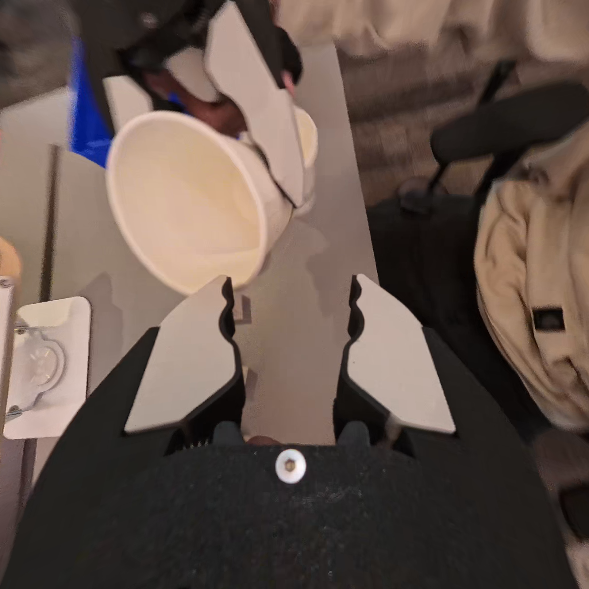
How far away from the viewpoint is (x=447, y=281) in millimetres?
465

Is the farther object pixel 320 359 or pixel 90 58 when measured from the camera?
pixel 320 359

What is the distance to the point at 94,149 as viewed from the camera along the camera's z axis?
36.2cm

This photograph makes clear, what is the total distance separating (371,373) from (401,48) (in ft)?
5.808

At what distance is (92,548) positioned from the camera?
0.039 meters

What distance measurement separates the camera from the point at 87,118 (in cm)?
39.5

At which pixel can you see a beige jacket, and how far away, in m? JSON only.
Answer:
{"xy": [525, 286], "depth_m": 0.386}

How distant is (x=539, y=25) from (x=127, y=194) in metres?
0.333

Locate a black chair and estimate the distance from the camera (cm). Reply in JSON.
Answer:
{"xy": [510, 111], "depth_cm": 39.8}

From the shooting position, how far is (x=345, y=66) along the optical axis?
1269mm

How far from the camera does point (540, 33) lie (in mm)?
197

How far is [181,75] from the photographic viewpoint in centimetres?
14.7

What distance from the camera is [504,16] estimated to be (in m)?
0.209

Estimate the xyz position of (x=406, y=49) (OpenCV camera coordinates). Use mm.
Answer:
(551, -1210, 1222)

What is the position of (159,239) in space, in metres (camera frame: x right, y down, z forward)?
(-0.080, -0.032, 0.146)

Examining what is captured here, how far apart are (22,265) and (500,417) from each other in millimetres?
718

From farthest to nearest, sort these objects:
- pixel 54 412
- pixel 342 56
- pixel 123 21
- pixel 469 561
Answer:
pixel 342 56, pixel 54 412, pixel 123 21, pixel 469 561

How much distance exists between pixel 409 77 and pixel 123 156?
5.216 ft

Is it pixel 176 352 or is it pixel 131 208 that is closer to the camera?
pixel 176 352
